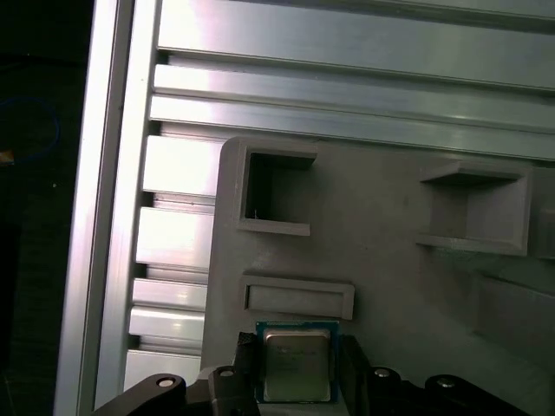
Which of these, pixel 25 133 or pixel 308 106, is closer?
pixel 308 106

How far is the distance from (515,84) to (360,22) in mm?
94

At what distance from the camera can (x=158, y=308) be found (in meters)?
0.192

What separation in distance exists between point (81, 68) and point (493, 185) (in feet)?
3.992

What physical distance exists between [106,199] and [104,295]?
0.179 feet

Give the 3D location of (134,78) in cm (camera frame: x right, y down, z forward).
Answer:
(-7.9, -7.6, 19.0)

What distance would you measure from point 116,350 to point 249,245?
9.6 centimetres

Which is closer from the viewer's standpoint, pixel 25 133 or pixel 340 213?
pixel 340 213

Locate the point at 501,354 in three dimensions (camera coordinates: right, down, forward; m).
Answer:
(0.122, 0.076, 0.184)

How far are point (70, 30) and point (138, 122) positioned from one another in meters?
1.143

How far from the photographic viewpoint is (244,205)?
14.6 cm

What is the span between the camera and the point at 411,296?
18.4cm

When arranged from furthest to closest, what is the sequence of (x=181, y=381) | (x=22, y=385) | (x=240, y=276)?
1. (x=22, y=385)
2. (x=240, y=276)
3. (x=181, y=381)

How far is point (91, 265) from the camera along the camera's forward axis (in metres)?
0.191

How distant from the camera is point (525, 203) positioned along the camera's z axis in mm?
145

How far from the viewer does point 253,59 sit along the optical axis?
191 millimetres

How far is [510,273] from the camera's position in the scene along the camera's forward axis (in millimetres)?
185

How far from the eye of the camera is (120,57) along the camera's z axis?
191 mm

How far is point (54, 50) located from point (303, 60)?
46.62 inches

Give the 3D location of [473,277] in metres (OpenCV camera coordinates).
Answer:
(0.107, 0.034, 0.184)

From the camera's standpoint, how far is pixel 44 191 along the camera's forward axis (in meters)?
1.050

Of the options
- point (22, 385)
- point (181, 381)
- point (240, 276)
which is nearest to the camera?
point (181, 381)
